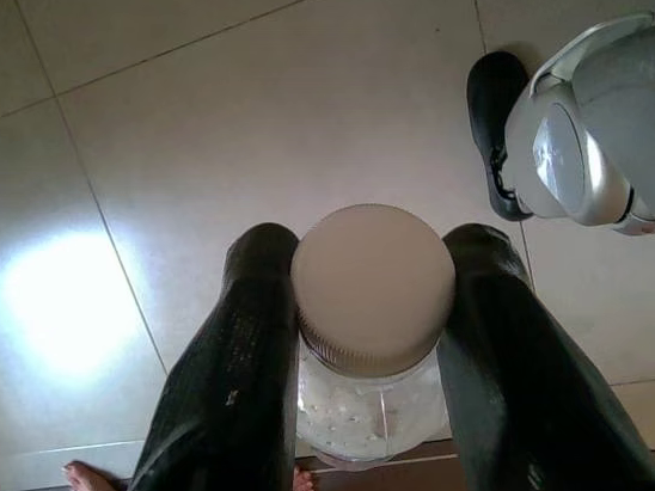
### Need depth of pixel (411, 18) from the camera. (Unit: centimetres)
55.9 cm

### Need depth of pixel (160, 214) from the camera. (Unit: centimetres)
70.8 cm

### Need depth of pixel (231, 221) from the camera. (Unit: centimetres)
69.2 cm

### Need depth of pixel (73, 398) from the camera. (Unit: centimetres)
87.5 cm

